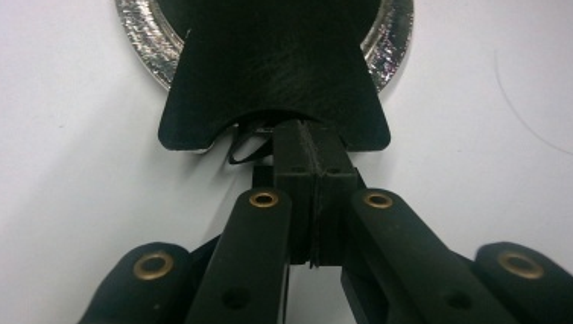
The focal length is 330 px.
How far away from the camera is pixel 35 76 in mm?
114

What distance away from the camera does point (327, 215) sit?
7.7cm

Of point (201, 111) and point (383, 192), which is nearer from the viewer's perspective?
point (383, 192)

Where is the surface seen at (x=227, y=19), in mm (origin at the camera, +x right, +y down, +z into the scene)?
(-20, -49, 113)

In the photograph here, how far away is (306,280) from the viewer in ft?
0.319

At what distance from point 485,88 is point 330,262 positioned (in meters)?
0.104

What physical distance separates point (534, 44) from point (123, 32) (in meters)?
0.175

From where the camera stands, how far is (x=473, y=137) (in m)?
0.124

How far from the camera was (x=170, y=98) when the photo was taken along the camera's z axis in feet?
0.319

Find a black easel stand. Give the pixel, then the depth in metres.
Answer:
(274, 81), 0.102 metres

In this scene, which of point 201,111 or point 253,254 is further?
point 201,111

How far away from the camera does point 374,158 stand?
0.116 metres

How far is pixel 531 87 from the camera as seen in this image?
0.138m

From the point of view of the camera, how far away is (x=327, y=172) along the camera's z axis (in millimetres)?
76

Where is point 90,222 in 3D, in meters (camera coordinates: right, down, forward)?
(-0.058, 0.018, 0.097)

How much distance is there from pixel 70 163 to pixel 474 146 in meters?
0.140

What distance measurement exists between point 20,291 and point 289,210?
8.0cm

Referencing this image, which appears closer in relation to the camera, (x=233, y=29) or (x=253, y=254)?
(x=253, y=254)
